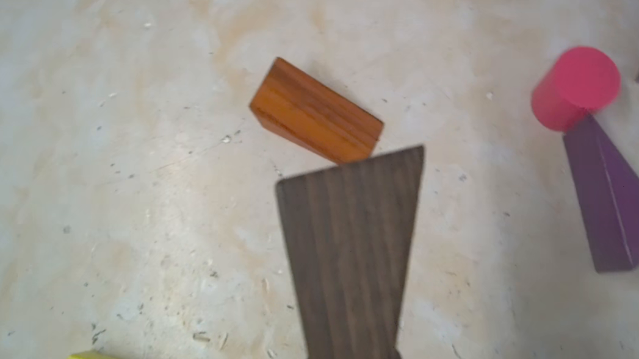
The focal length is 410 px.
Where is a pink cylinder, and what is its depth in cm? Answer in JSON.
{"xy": [578, 88], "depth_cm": 18.5}
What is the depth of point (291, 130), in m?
0.203
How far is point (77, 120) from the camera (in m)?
0.231
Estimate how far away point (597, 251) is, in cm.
18.8
